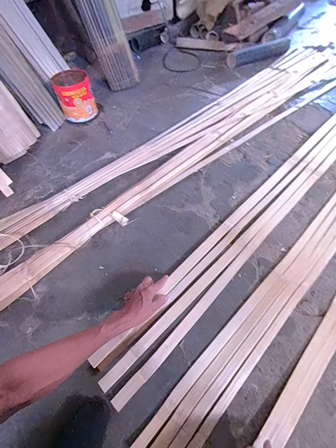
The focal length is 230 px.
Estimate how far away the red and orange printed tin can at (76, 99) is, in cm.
103.7
